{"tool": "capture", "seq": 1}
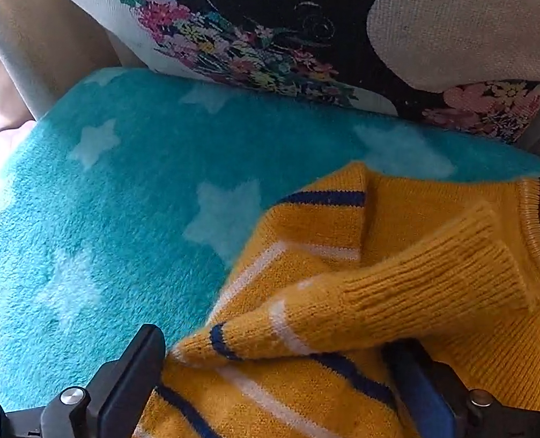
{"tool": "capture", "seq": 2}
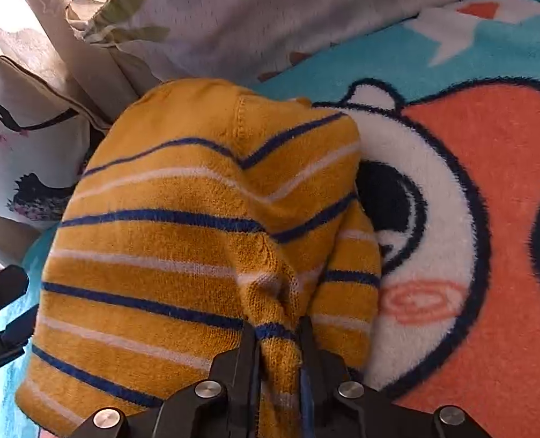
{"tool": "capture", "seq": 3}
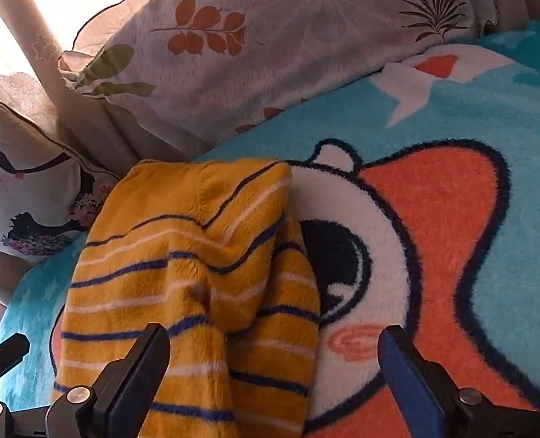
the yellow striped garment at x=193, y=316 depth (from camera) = 14 cm.
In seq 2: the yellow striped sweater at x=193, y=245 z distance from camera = 12 cm.
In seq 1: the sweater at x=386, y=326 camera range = 8 cm.
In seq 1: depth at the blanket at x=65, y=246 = 19 cm.
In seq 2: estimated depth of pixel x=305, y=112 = 16 cm.
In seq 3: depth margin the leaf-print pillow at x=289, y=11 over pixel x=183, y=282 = 11 cm.
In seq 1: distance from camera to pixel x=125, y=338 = 15 cm.
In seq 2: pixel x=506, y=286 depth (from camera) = 10 cm.
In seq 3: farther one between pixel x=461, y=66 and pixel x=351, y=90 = Pixel x=351, y=90.
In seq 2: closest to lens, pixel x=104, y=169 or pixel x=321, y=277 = Pixel x=321, y=277.
